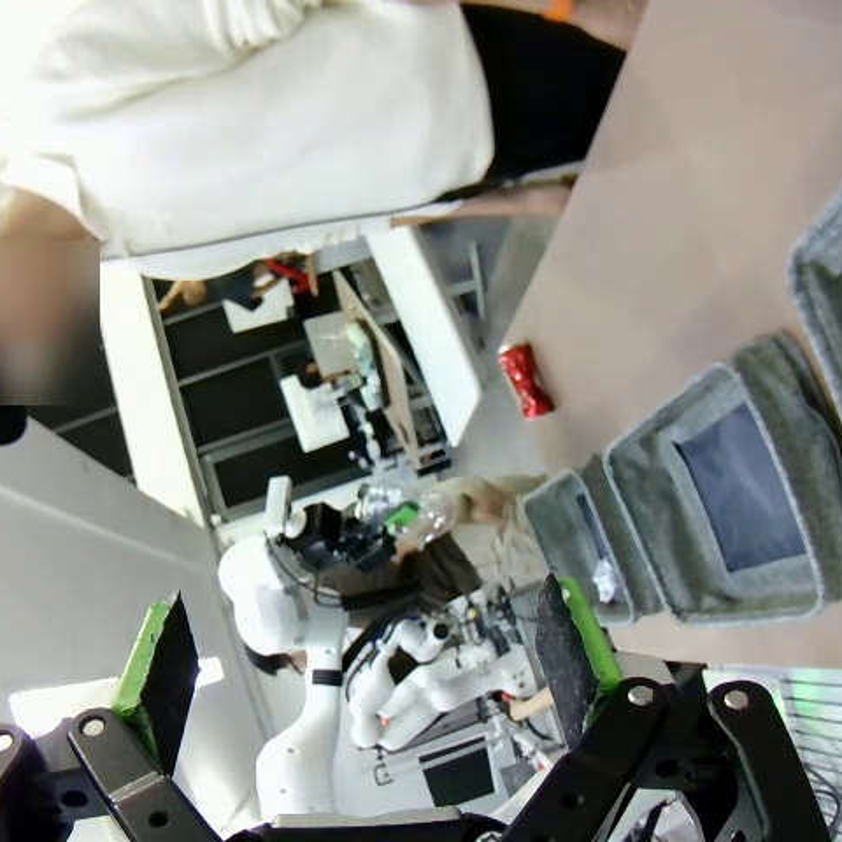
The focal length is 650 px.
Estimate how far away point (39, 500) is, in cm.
285.6
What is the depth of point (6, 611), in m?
2.251
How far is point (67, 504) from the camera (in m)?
3.131
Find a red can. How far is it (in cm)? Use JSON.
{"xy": [516, 358], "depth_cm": 99.3}
